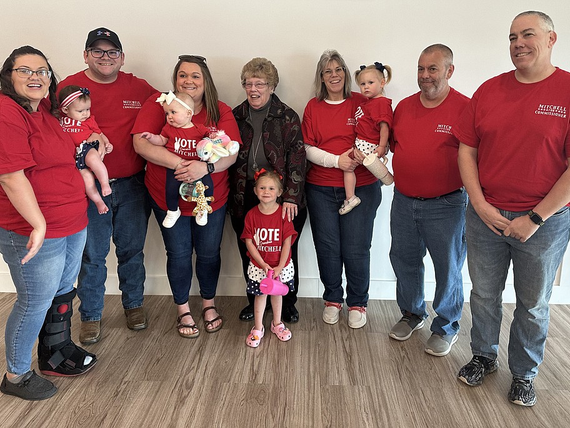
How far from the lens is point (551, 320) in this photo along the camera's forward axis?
2.99 meters

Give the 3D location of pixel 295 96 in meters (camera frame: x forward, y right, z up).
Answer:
(3.02, 0.07, 0.74)

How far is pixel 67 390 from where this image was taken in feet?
7.49

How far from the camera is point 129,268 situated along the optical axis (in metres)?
2.85

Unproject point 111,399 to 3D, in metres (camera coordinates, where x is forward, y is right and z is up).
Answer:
(2.21, -0.79, -0.85)

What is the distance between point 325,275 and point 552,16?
6.75ft

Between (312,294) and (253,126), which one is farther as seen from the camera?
(312,294)

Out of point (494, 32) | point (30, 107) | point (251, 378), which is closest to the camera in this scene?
point (30, 107)

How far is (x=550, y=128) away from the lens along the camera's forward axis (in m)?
1.86

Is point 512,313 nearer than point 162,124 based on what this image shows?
No

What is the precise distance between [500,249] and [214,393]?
57.9 inches

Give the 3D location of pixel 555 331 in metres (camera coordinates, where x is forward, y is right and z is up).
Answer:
(2.84, 1.61, -0.70)

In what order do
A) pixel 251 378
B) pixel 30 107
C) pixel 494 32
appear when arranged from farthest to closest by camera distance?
pixel 494 32, pixel 251 378, pixel 30 107

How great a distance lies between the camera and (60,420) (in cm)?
208

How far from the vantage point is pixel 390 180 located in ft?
8.72

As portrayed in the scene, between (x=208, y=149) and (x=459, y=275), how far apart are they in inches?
58.7

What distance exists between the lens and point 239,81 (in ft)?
9.88

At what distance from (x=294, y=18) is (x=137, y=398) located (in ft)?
7.41

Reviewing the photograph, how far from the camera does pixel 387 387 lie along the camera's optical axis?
229 centimetres

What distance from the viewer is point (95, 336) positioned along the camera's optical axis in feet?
8.88

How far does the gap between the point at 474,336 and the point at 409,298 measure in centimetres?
49

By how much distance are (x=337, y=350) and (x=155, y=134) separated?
1.51 meters

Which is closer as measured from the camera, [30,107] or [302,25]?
[30,107]
